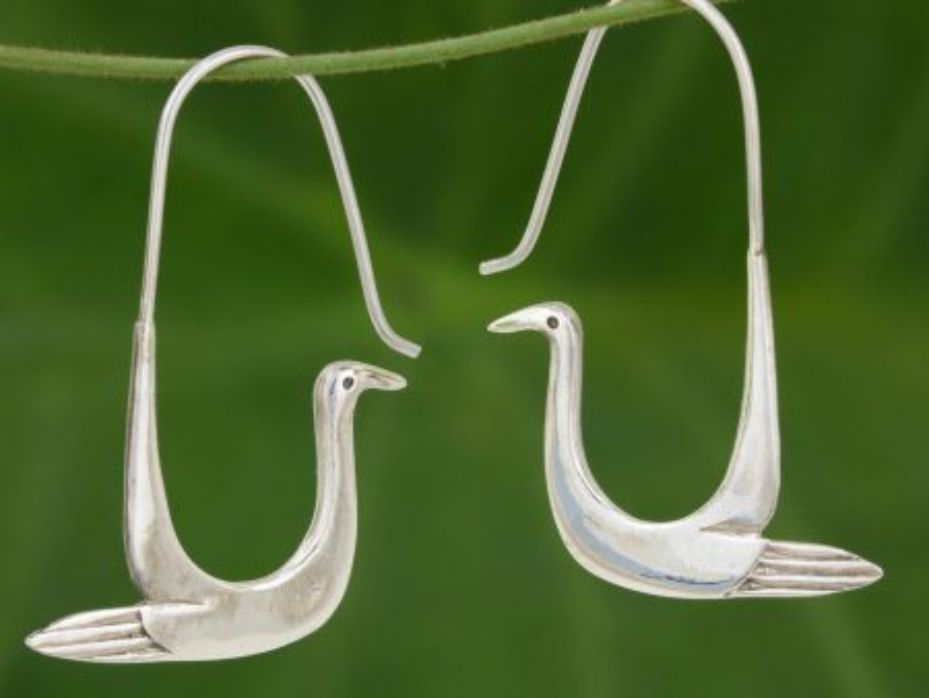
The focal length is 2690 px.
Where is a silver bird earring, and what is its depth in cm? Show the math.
Pixel: (147, 521)
Edges: (197, 657), (304, 75)
Size in pixels = √((304 - 197)² + (657 - 75)²) = 592 px
True size ≈ 4.0 cm
Depth = focal length · true size / size in pixels = 2690 · 4.0 / 592 = 18.2 cm
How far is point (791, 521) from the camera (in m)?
0.22
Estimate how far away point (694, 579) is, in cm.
18.3
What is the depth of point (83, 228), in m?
0.23
